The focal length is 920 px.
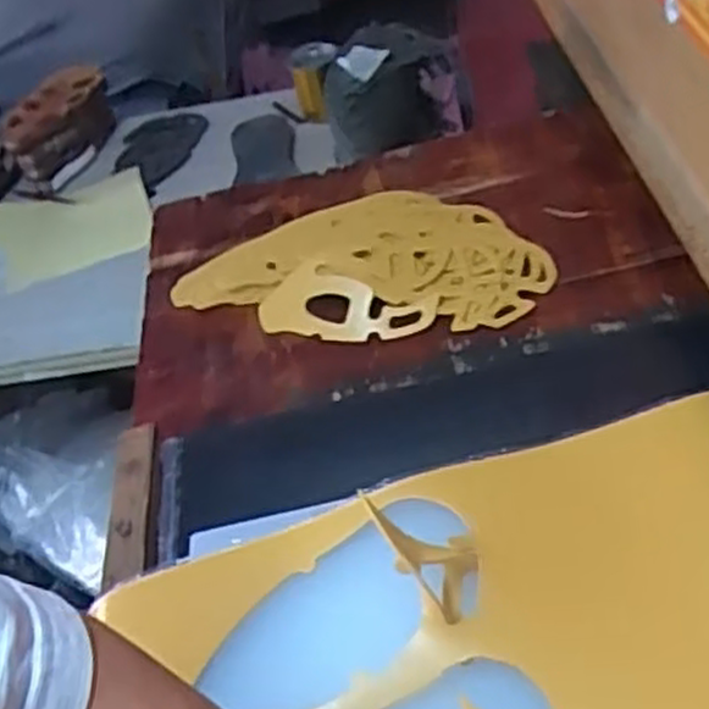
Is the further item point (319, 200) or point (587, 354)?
point (319, 200)

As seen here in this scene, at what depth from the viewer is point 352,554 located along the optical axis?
2.038ft

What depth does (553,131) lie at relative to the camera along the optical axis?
0.988 metres

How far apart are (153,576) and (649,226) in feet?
1.736

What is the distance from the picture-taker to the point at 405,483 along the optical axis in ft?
2.091

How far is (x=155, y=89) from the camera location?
82.61 inches

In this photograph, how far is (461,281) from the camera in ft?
2.762

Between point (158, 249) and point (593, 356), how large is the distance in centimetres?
50.6

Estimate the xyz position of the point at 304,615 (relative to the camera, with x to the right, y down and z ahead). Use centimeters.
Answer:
(-3.4, 17.7, 62.3)

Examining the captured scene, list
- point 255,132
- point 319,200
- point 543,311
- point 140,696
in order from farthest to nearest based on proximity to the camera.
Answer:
point 255,132
point 319,200
point 543,311
point 140,696

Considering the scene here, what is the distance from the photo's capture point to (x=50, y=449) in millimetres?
1466

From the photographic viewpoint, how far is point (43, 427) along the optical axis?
1.491 m

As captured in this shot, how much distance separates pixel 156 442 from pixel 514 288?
0.339 m

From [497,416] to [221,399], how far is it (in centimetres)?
26.8

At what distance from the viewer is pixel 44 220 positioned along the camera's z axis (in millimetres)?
1377

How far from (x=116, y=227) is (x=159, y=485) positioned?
67.2cm

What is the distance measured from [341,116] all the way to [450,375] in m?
0.480

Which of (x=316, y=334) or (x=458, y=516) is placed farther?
(x=316, y=334)

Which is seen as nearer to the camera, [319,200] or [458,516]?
[458,516]

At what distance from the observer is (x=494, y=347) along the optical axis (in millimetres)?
791

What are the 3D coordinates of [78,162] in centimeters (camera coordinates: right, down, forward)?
(-41.9, -29.2, 144.4)

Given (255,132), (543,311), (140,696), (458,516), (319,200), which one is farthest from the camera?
(255,132)

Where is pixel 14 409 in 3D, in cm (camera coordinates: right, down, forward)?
(-53.8, 8.8, 148.7)
